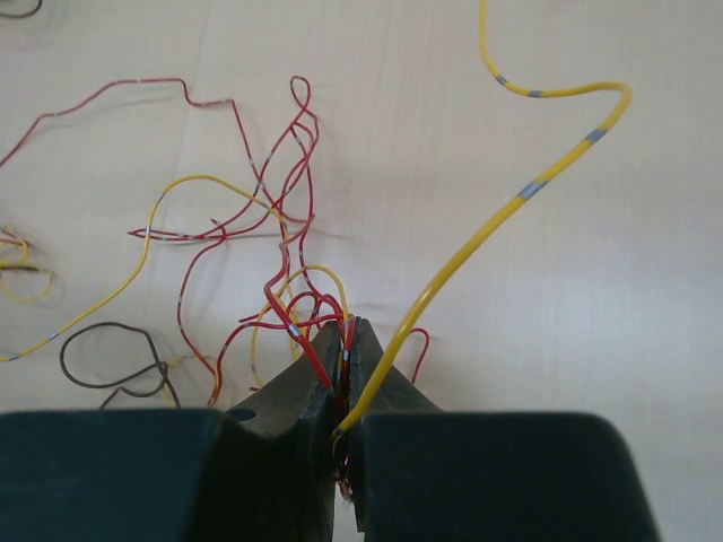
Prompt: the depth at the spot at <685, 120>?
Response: approx. 196 mm

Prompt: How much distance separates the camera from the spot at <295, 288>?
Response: approx. 222 mm

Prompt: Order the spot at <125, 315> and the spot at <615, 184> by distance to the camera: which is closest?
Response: the spot at <615, 184>

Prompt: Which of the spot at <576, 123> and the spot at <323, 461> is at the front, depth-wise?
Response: the spot at <323, 461>

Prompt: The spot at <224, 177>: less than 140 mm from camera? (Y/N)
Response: N

